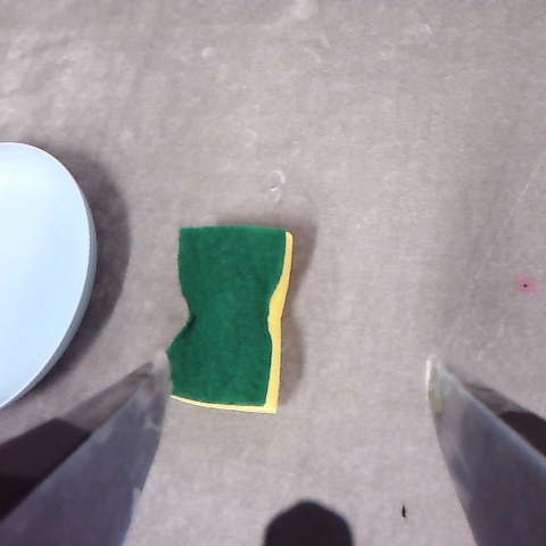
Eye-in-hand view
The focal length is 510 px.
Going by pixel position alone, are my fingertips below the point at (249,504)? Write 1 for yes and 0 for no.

0.

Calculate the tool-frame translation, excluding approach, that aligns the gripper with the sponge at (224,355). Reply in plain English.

The gripper should go 4.0 cm left and 6.8 cm down.

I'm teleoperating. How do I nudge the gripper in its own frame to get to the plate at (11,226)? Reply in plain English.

The fingertips will meet the plate at (11,226) after a gripper-frame move of 21.0 cm left, 3.4 cm down and 24.9 cm forward.

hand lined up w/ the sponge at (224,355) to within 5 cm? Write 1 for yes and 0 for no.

0

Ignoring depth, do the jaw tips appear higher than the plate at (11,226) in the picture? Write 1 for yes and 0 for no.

0.

